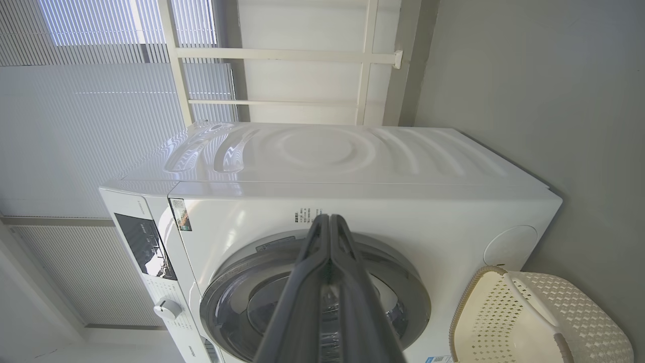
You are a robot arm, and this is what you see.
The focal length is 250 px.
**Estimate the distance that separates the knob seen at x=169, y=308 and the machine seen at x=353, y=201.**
I get 37.7 cm.

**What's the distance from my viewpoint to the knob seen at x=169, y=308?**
42.6 cm from the camera.

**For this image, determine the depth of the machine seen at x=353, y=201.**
Around 37.0 cm.

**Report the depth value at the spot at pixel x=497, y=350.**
48.8 cm, roughly.

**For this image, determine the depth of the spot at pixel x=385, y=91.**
It's about 107.1 cm away.

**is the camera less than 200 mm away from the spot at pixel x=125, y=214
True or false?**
false

